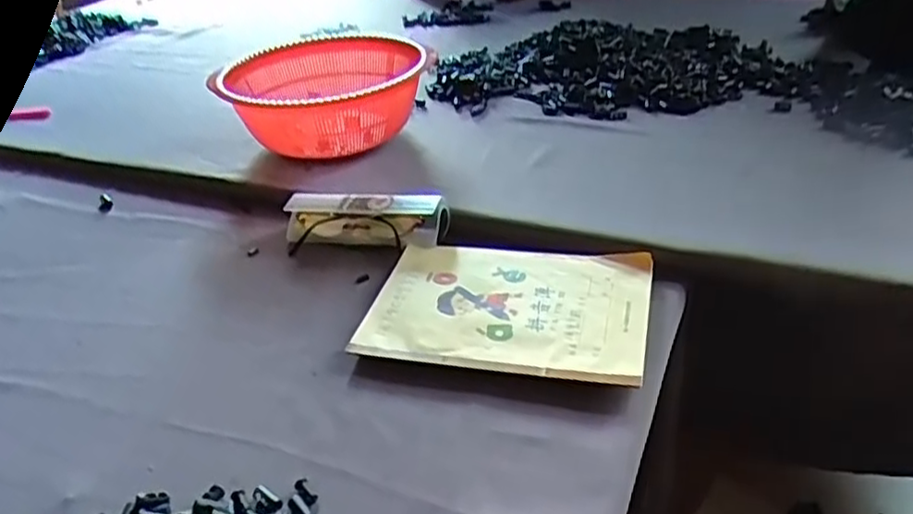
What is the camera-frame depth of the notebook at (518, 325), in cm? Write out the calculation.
Opposite edges: (377, 294), (648, 325)
Actual size parallel to the image plane ~ 20.8 cm
Apparent size = sqrt((648 - 377)**2 + (325 - 294)**2) = 273 px
Focal length ~ 700 px
Distance = focal length * actual size / apparent size = 700 * 20.8 / 273 = 53.3 cm
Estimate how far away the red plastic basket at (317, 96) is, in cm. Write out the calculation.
Opposite edges: (206, 86), (429, 61)
Actual size parallel to the image plane ~ 25.8 cm
Apparent size = sqrt((429 - 206)**2 + (86 - 61)**2) = 224 px
Distance = focal length * actual size / apparent size = 700 * 25.8 / 224 = 80.6 cm
